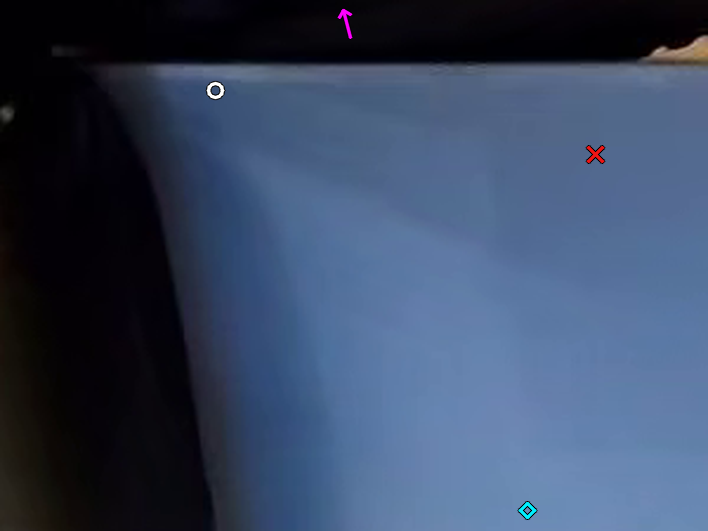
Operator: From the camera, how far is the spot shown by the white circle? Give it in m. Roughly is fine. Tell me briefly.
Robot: Around 0.07 m.
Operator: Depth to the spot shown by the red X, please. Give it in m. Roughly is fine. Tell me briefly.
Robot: Its depth is about 0.06 m.
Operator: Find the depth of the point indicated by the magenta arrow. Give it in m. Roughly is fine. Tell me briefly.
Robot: Looks like 0.06 m.
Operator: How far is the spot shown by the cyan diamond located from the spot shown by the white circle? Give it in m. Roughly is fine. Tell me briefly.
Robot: Somewhere around 0.06 m.
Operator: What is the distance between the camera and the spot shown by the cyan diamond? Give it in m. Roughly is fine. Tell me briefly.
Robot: Roughly 0.09 m.
